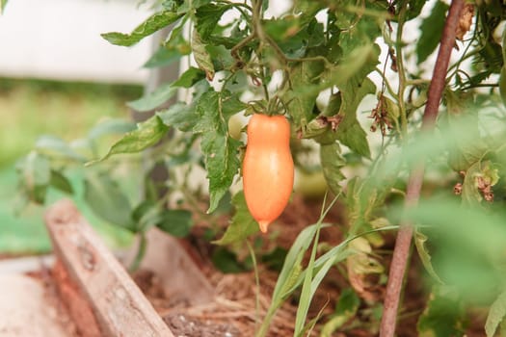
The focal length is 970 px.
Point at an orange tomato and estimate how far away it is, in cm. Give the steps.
Location: (267, 168)
Edge pixels: (264, 232), (269, 116)
Apparent size = sqrt((269 - 264)^2 + (232 - 116)^2) = 116 px
Actual size: about 9.9 cm
Depth = focal length * actual size / apparent size = 970 * 9.9 / 116 = 82.8 cm
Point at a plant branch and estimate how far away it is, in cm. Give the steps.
Location: (401, 68)
Edge pixels: (402, 5), (403, 137)
Apparent size = sqrt((403 - 402)^2 + (137 - 5)^2) = 132 px
Actual size: about 11.6 cm
Depth = focal length * actual size / apparent size = 970 * 11.6 / 132 = 85.2 cm
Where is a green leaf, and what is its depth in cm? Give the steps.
Location: (218, 142)
Edge pixels: (215, 91), (215, 208)
Apparent size = 208 - 91 = 117 px
Actual size: about 10.2 cm
Depth = focal length * actual size / apparent size = 970 * 10.2 / 117 = 84.6 cm
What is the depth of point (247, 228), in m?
0.961
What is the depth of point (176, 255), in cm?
125.9
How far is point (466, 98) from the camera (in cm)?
90.0
